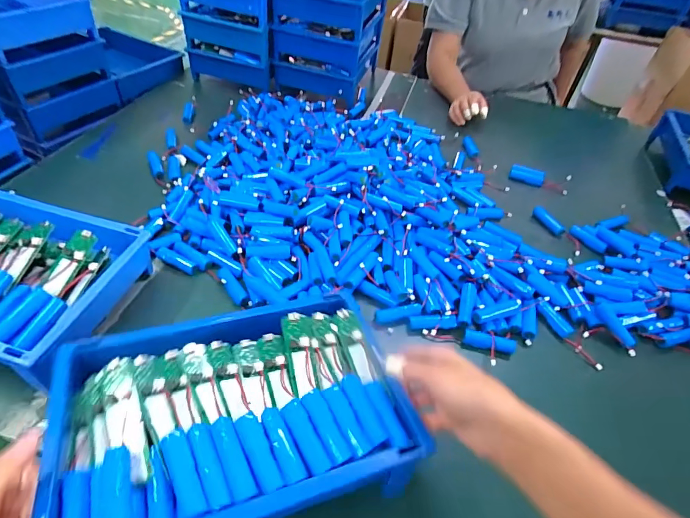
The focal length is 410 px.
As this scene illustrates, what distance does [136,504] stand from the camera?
314 mm

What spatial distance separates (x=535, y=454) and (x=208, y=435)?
26.6 cm

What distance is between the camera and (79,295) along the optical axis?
48.8cm

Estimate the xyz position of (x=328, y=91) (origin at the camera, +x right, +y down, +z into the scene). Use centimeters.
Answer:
(-4.0, -41.1, 100.0)

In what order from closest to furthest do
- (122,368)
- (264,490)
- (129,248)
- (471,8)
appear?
(264,490) → (122,368) → (129,248) → (471,8)

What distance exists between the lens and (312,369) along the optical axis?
407mm

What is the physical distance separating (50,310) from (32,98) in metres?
0.59

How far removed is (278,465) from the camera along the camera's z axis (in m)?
0.34

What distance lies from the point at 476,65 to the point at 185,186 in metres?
0.89

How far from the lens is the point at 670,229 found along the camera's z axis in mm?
743

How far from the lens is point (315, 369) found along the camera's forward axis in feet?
1.34

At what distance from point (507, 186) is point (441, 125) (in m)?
0.28

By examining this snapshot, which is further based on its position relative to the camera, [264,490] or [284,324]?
[284,324]

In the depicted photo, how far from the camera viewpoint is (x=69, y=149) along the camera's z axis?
31.92 inches

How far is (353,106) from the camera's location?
1.00m

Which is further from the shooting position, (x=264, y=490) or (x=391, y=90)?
(x=391, y=90)

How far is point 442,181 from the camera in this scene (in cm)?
79.9

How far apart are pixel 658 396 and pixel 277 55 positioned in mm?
994

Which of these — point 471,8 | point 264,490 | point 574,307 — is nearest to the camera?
point 264,490

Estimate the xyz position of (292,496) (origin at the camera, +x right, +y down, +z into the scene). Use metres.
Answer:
(-0.043, 0.193, 0.332)

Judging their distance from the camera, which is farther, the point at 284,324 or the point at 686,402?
the point at 686,402

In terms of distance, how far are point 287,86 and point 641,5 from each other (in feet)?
5.17

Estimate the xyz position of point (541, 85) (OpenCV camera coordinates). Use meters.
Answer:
(0.577, -0.509, 1.200)
